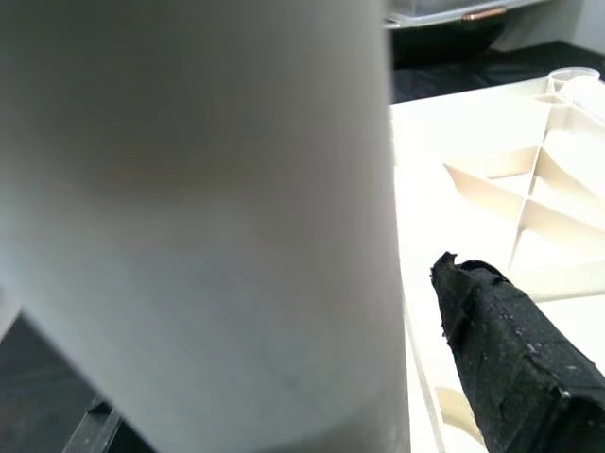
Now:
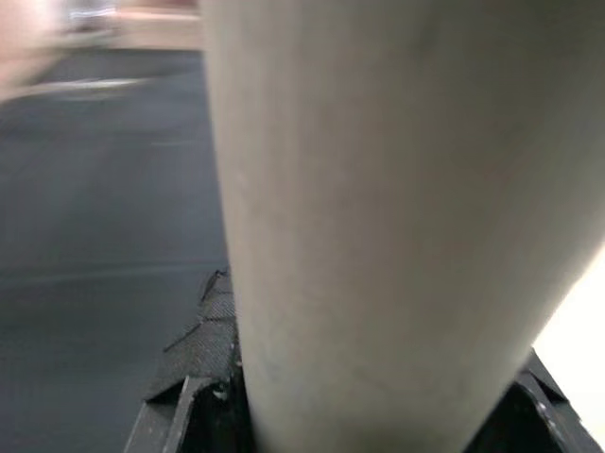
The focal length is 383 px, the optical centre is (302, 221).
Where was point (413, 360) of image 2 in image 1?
out of view
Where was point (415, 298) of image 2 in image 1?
out of view
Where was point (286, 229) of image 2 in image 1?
out of view
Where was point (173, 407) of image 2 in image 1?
on the gripper
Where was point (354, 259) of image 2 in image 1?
out of view
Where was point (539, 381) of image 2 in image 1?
on the gripper
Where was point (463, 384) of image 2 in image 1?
out of view
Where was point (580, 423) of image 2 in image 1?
out of view
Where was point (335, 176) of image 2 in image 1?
out of view
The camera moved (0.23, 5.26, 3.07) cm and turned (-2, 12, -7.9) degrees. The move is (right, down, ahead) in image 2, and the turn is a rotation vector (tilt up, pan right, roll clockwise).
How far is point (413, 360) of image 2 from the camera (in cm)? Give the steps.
Same point in image 1: out of view, so can't triangulate
Depth ≈ 5.4 cm
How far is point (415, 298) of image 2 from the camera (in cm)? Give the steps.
Same point in image 1: out of view, so can't triangulate
Depth ≈ 4.8 cm
